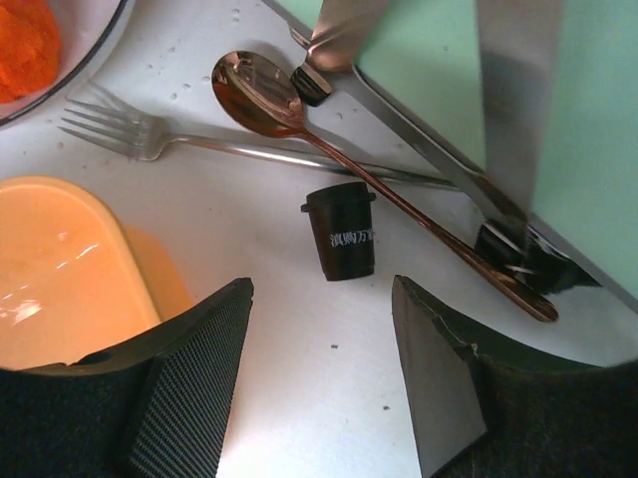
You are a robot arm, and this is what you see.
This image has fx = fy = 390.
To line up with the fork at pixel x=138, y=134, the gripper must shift left.
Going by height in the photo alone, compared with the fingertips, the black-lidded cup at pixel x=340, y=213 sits higher.
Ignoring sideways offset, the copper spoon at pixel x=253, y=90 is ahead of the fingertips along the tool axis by 10.8 cm.
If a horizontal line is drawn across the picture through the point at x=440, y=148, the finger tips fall below it.
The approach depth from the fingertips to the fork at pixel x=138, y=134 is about 10.8 cm.
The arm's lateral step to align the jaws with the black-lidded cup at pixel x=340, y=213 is 1.4 cm to the right.
